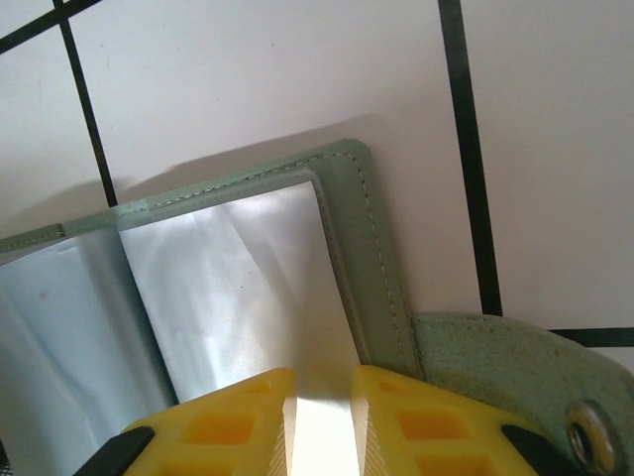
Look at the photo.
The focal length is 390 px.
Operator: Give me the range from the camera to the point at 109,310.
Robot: 105 millimeters
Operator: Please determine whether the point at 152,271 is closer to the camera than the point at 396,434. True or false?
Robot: false
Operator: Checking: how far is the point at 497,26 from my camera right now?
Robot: 71 millimeters
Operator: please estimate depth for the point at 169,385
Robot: 117 millimeters
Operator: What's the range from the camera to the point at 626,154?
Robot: 68 millimeters
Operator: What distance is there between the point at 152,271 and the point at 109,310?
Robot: 15 millimeters
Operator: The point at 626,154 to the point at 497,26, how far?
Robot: 32 millimeters
